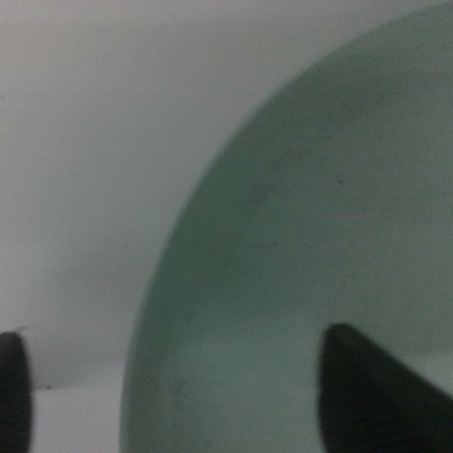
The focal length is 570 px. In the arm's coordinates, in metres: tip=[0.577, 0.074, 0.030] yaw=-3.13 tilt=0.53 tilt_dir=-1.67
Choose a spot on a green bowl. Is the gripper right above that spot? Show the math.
Green bowl: pixel (369, 220)
Going straight down, the gripper lands at: (172, 359)
Error right in the picture ≈ 0.050 m
Error up in the picture ≈ 0.031 m
Picture right, in the arm's axes = (cos(yaw), sin(yaw)) = (cos(-3.13), sin(-3.13)) = (-1.000, -0.012)
Picture up, in the arm's axes = (-sin(yaw), cos(yaw)) = (0.012, -1.000)
Move = error right * picture right + error up * picture up = 0.050 * (-1.000, -0.012) + 0.031 * (0.012, -1.000) = (-0.050, -0.032) m
Goal = tip + move = (0.577, 0.074) + (-0.050, -0.032) = (0.527, 0.042) m
Distance to move = sqrt((-0.050)^2 + (-0.032)^2) = 0.059 m
Lined up (within 0.02 m)? 0.059 >= 0.02, so no
